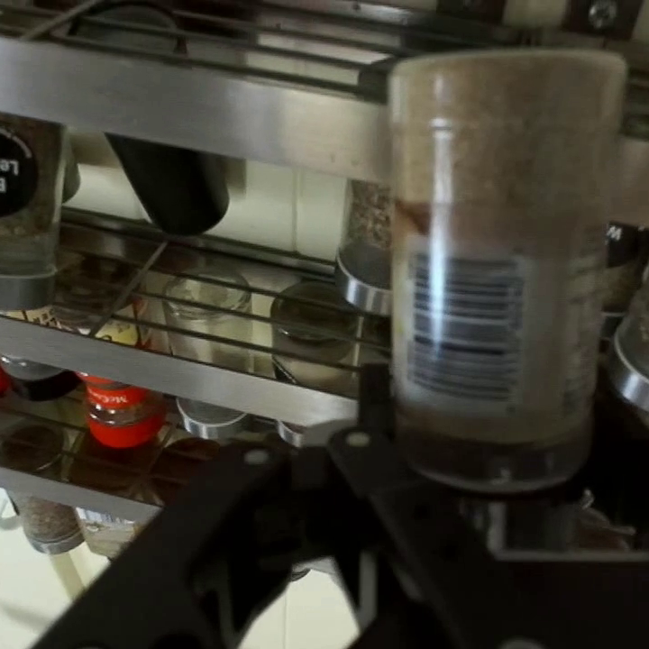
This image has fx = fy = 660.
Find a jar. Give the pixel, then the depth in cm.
503,269, 12 cm
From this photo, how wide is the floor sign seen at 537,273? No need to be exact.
I don't see the floor sign anywhere in the frame.
